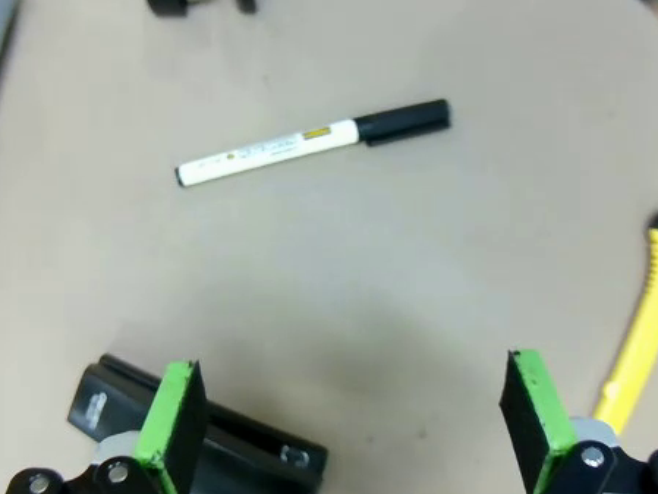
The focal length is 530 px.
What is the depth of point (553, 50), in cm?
27.7
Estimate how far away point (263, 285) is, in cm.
25.0
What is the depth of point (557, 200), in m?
0.27
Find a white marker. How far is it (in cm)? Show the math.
Location: (421, 119)
Edge pixels: (177, 172), (449, 112)
Apparent span = √((449 − 177)² + (172 − 112)²) = 279 px
Actual span ≈ 13.6 cm
Depth = focal length × actual span / apparent span = 530 × 13.6 / 279 = 25.8 cm
